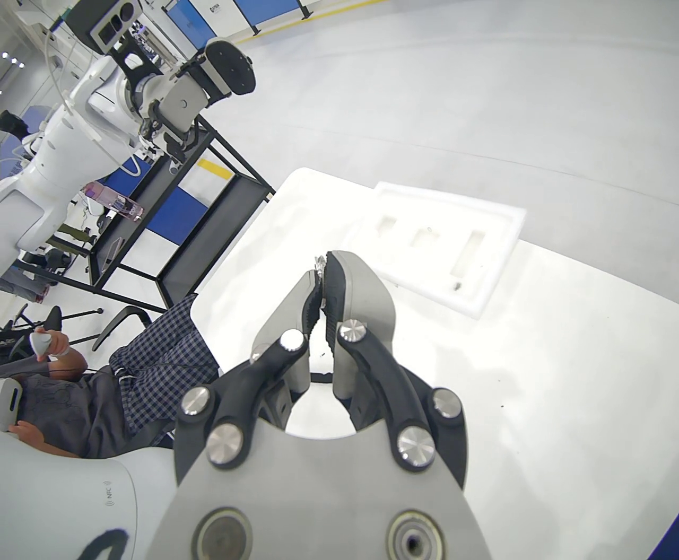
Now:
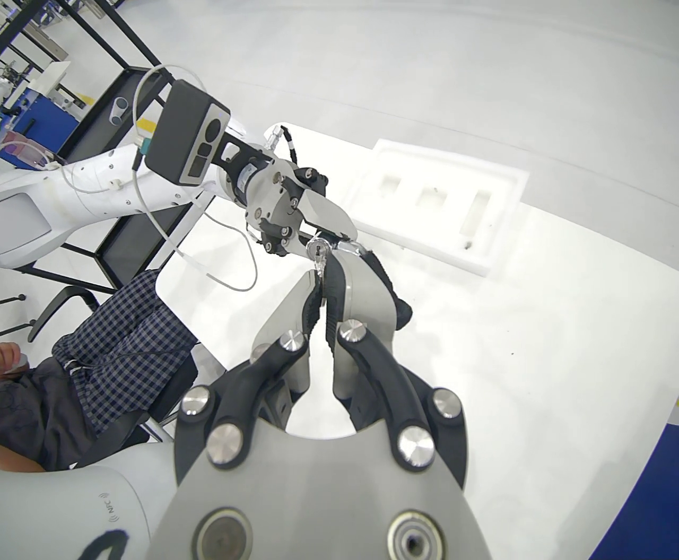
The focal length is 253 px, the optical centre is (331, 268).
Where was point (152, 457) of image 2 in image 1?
[156, 458]
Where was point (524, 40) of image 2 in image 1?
[563, 60]
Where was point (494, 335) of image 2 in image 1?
[483, 383]
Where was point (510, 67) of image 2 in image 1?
[548, 89]
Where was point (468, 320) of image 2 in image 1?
[456, 364]
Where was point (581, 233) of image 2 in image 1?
[590, 274]
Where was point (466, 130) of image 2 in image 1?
[500, 157]
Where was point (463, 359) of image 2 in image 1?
hidden
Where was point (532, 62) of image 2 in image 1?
[572, 82]
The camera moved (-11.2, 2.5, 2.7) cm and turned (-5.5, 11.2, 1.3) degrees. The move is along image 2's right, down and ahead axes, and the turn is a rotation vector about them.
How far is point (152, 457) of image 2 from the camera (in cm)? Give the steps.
Match in image 1: (156, 458)
Lens distortion: too large to triangulate
Depth by eye: about 36.1 cm
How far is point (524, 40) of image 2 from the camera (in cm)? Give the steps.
Match in image 1: (563, 60)
Lens distortion: too large to triangulate
Depth by eye: about 130.0 cm
